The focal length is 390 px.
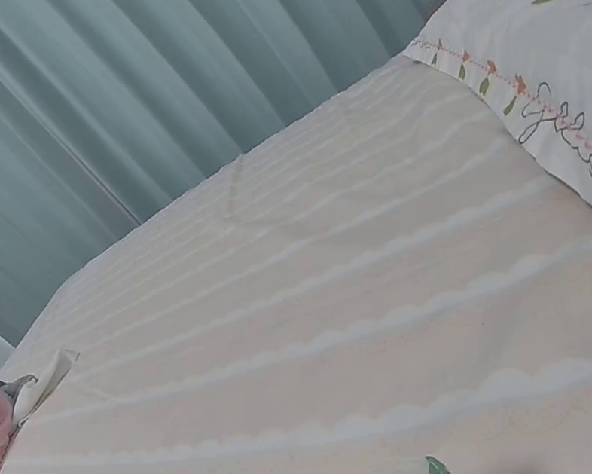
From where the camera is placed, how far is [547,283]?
204 millimetres

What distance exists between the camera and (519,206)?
0.266 meters

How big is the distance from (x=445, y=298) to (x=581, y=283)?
0.081m

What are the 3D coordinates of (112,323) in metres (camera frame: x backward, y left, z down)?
(-0.621, 0.320, 0.143)

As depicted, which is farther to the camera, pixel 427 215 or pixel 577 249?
pixel 427 215

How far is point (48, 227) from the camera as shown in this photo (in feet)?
5.298

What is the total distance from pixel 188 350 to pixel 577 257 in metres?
0.344

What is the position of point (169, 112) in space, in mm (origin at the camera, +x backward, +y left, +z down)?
(-1326, 427, -447)

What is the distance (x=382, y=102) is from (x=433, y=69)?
0.101 meters

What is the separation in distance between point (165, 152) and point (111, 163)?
23.6 cm

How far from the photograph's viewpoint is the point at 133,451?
289 mm

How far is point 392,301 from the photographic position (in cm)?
26.8

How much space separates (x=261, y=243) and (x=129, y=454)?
0.962 ft

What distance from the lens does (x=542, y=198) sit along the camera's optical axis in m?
0.258

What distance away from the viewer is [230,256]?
0.524m

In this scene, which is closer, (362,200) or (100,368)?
(362,200)

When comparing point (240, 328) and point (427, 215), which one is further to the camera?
point (240, 328)

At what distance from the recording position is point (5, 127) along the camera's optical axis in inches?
54.14

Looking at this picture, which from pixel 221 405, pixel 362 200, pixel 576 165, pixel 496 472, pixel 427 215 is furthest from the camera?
pixel 362 200

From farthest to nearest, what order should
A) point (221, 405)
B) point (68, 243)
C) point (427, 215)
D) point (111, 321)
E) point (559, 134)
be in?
1. point (68, 243)
2. point (111, 321)
3. point (427, 215)
4. point (221, 405)
5. point (559, 134)

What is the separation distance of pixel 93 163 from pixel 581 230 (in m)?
1.591

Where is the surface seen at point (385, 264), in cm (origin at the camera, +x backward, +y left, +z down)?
(-30.7, -7.0, 2.0)

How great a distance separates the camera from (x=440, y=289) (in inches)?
9.89
